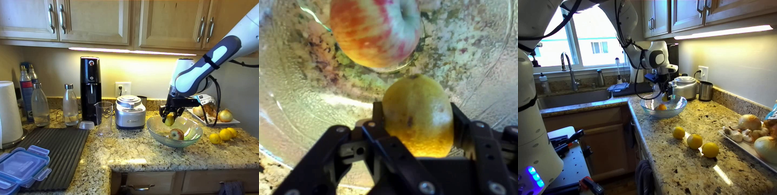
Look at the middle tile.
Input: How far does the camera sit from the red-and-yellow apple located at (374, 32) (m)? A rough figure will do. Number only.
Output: 0.15
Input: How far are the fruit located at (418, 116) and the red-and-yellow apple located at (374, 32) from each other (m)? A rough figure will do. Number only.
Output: 0.07
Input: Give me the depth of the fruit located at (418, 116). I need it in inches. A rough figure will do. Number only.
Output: 5
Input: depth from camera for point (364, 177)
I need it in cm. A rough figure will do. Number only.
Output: 22
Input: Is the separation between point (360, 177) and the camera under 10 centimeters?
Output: no
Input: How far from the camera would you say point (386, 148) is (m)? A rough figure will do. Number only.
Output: 0.09
